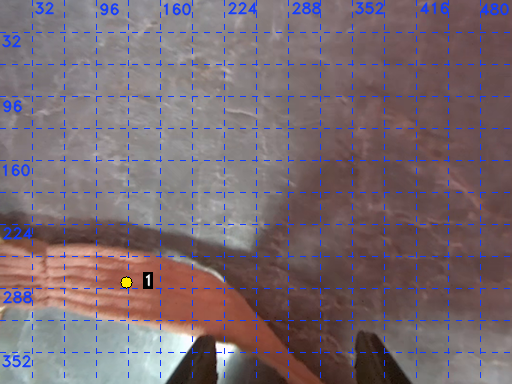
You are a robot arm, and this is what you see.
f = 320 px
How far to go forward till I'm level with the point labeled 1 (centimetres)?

2 cm

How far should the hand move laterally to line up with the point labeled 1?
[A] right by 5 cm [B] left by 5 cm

B

